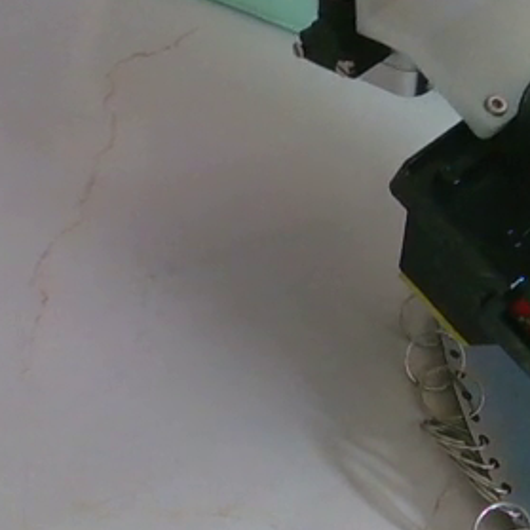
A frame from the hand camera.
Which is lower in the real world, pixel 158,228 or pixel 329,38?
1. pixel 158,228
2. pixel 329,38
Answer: 1
